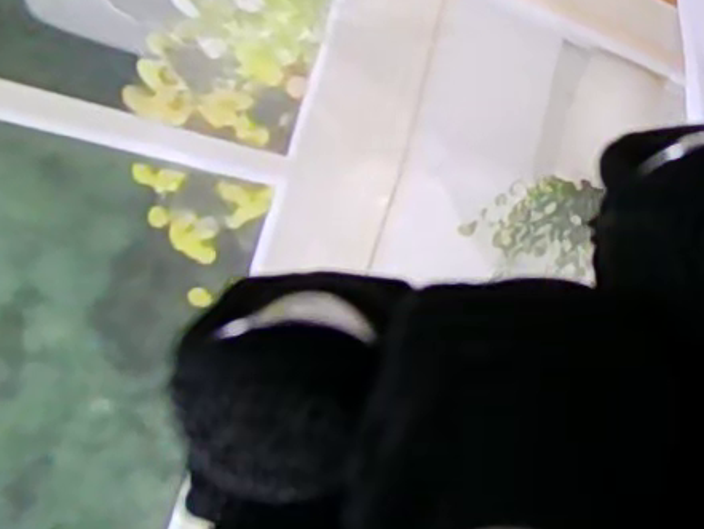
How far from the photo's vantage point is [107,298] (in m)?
0.341

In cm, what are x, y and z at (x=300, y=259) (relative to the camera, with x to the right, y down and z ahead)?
(-1.7, -0.3, 36.8)

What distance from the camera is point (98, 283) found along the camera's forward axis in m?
0.339

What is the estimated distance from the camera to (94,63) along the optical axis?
1.081ft

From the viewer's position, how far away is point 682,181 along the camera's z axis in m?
0.078

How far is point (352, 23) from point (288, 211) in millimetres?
79

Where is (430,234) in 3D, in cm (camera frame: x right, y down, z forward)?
(3.4, -1.3, 38.9)

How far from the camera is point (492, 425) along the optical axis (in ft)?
0.213

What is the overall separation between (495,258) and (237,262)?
0.378 feet

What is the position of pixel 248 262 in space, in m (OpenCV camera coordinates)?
(-0.035, -0.002, 0.359)

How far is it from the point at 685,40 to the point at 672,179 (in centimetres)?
39.0

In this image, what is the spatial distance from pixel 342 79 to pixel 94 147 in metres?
0.091

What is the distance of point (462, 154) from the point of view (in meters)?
0.389

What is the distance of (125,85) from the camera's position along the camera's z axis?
33.3 centimetres

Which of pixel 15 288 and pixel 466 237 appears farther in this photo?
pixel 466 237

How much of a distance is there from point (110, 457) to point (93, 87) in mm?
127

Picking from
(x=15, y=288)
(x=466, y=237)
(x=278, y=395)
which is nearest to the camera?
(x=278, y=395)

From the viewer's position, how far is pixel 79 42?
327mm

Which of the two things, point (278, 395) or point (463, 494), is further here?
point (278, 395)

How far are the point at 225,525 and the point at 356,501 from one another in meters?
0.029

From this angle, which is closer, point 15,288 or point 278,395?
point 278,395

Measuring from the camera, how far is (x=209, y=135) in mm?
347

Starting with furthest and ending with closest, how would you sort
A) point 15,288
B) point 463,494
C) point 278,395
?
point 15,288, point 278,395, point 463,494
